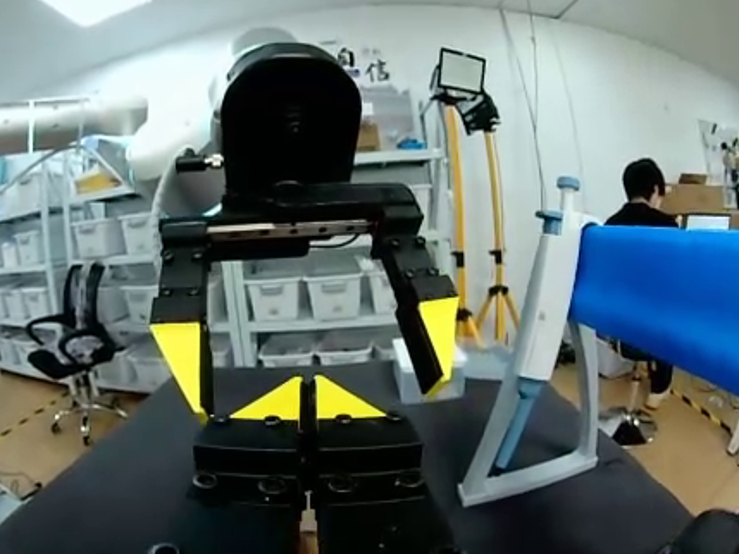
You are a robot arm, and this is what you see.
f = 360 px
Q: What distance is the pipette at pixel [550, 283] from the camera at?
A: Estimated at 23.2 centimetres.
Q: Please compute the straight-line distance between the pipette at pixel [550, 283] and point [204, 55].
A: Best guess: 278.3 centimetres.
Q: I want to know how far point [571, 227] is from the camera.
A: Approximately 22.6 centimetres.
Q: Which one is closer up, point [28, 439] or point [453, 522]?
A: That would be point [453, 522].
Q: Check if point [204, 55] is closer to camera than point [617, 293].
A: No.
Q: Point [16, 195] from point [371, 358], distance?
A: Around 277.7 centimetres.
